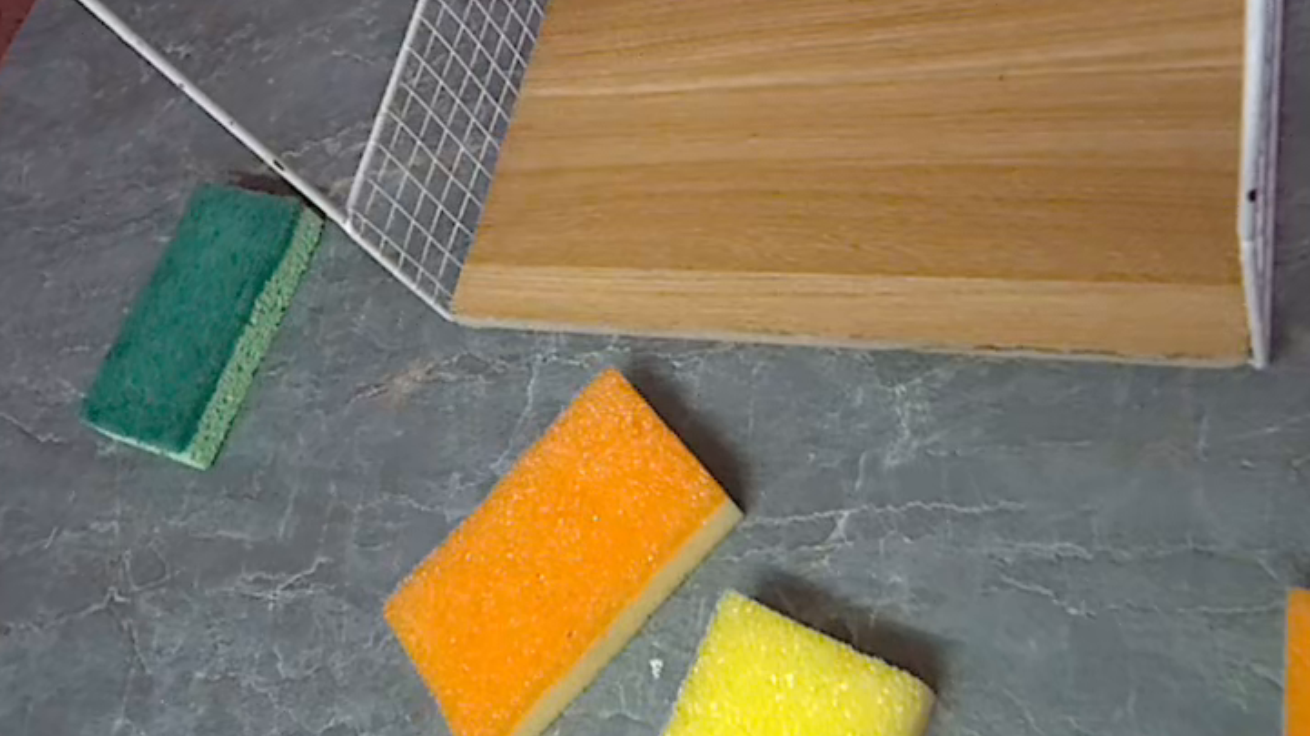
If every pixel's y is replaced by the image height minus y, which side of the dark green sponge @ [173, 384] does the orange sponge @ [609, 513] land on, right or left? Answer: right
Suppose the image were accidentally flipped left-to-right. On which side of centre would the dark green sponge @ [173, 384] then be, right or left? Answer: right
With image rows numbered from the top starting at zero, is the row number of the dark green sponge @ [173, 384] larger than that of the orange sponge @ [609, 513]? Answer: no
Counting pixel rows from the top of the image, which of the dark green sponge @ [173, 384] or the orange sponge @ [609, 513] has the lower row index? Answer: the dark green sponge
